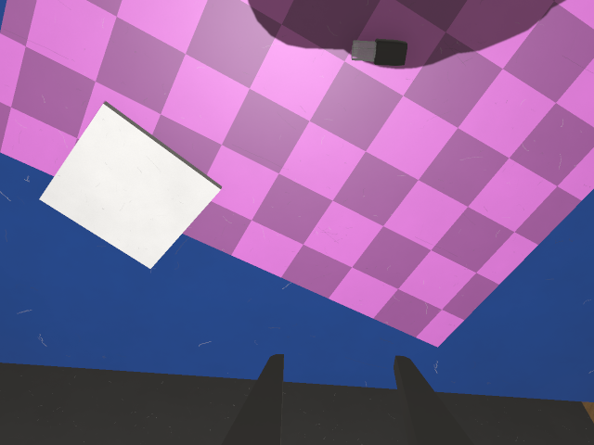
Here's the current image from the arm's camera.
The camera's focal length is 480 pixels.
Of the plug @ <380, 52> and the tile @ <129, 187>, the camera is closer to the plug.
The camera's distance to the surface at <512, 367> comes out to 47.9cm.
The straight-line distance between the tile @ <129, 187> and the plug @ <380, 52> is 21.5cm.
